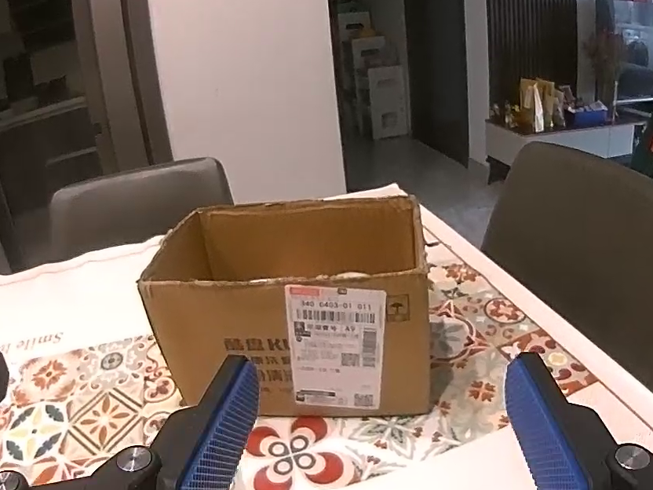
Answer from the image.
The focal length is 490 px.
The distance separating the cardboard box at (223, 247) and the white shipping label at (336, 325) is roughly 196 millimetres.
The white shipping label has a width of 72 millimetres.
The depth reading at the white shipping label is 355 millimetres.
